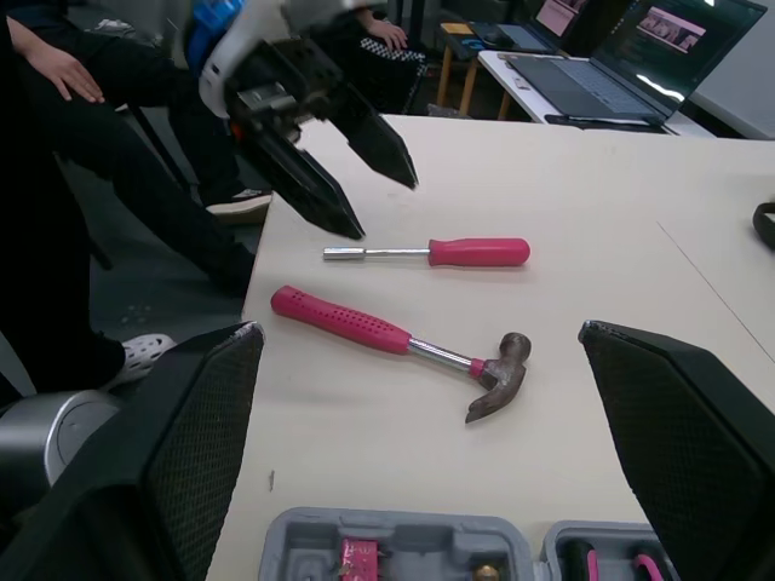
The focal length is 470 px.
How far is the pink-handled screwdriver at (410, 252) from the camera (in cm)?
39.0
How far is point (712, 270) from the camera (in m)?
0.420
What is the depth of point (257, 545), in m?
0.227
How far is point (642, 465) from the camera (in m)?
0.080
